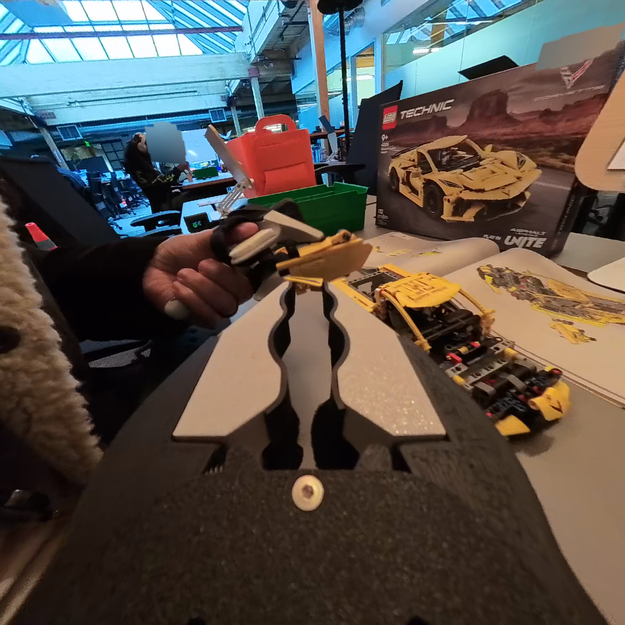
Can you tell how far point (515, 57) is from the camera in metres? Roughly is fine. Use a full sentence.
The range from the camera to point (515, 57) is 3.2 m.
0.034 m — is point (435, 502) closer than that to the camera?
No
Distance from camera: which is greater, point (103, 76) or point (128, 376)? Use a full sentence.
Of the pair point (103, 76) and point (128, 376), the one farther out is point (103, 76).
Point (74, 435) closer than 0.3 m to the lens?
Yes
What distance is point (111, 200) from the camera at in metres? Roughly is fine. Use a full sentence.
Relative to the camera, point (111, 200) sits at a depth of 4.6 m.
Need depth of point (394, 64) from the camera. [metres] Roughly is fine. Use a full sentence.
In this image, the depth of point (394, 64) is roughly 4.9 m.
